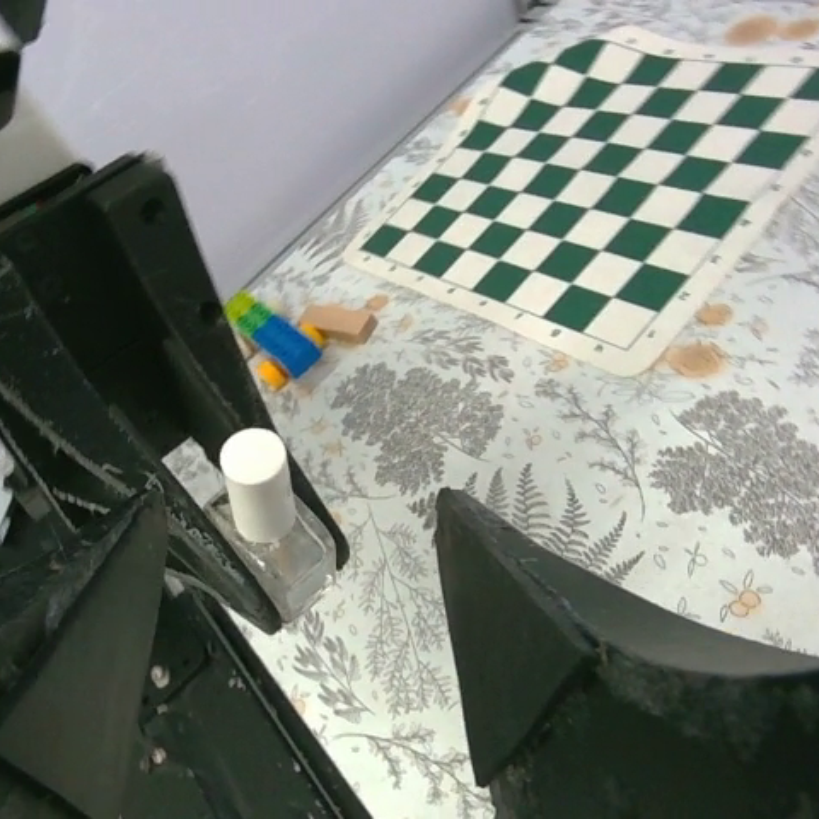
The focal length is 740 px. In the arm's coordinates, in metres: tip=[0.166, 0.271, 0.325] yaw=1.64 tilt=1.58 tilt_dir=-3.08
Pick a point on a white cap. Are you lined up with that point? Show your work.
White cap: pixel (251, 453)
Where the gripper would land, going straight down: below the image
Gap right in the image ≈ -0.014 m
Gap up in the image ≈ 0.023 m
Image right, in the arm's axes = (cos(yaw), sin(yaw)) = (cos(1.64), sin(1.64)) = (-0.069, 0.998)
Image up, in the arm's axes = (-sin(yaw), cos(yaw)) = (-0.998, -0.069)
Move = gap right × image right + gap up × image up = -0.014 × (-0.069, 0.998) + 0.023 × (-0.998, -0.069) = (-0.022, -0.016) m
Target = tip + move = (0.166, 0.271) + (-0.022, -0.016) = (0.144, 0.255) m
Distance to move = √((-0.022)² + (-0.016)²) = 0.027 m
Lined up (within 0.02 m)? 0.027 ≥ 0.02, so no
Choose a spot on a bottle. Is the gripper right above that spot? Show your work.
Bottle: pixel (272, 528)
Where the gripper would land, going straight down: below the image
Gap right in the image ≈ -0.022 m
Gap up in the image ≈ 0.017 m
Image right, in the arm's axes = (cos(yaw), sin(yaw)) = (cos(1.64), sin(1.64)) = (-0.069, 0.998)
Image up, in the arm's axes = (-sin(yaw), cos(yaw)) = (-0.998, -0.069)
Move = gap right × image right + gap up × image up = -0.022 × (-0.069, 0.998) + 0.017 × (-0.998, -0.069) = (-0.015, -0.023) m
Target = tip + move = (0.166, 0.271) + (-0.015, -0.023) = (0.151, 0.248) m
Distance to move = √((-0.015)² + (-0.023)²) = 0.027 m
Lined up (within 0.02 m)? 0.027 ≥ 0.02, so no
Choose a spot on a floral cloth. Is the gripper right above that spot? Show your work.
Floral cloth: pixel (770, 482)
Where the gripper would land, going straight down: below the image
Gap right in the image ≈ 0.129 m
Gap up in the image ≈ 0.160 m
Image right, in the arm's axes = (cos(yaw), sin(yaw)) = (cos(1.64), sin(1.64)) = (-0.069, 0.998)
Image up, in the arm's axes = (-sin(yaw), cos(yaw)) = (-0.998, -0.069)
Move = gap right × image right + gap up × image up = 0.129 × (-0.069, 0.998) + 0.160 × (-0.998, -0.069) = (-0.169, 0.118) m
Target = tip + move = (0.166, 0.271) + (-0.169, 0.118) = (-0.003, 0.389) m
Distance to move = √((-0.169)² + 0.118²) = 0.206 m
Lined up (within 0.02 m)? 0.206 ≥ 0.02, so no
